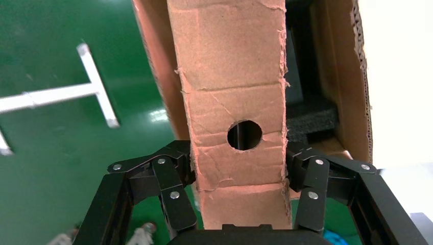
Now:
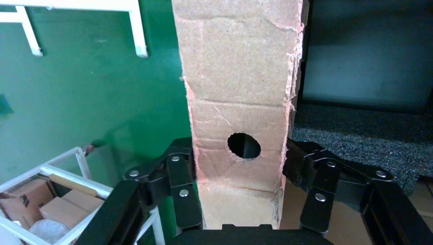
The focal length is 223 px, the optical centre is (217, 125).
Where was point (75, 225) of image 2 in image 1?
out of view
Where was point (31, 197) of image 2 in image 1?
out of view
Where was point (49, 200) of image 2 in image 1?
out of view
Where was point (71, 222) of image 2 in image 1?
out of view
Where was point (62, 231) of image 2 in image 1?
out of view
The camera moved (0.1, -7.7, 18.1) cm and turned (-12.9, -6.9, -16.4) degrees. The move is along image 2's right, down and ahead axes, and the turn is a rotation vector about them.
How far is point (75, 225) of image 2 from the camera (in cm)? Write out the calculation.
In image 1: out of view, so can't triangulate
Depth by eye ~ 114.7 cm
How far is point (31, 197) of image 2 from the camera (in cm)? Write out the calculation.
In image 1: out of view, so can't triangulate
Depth by eye ~ 124.8 cm
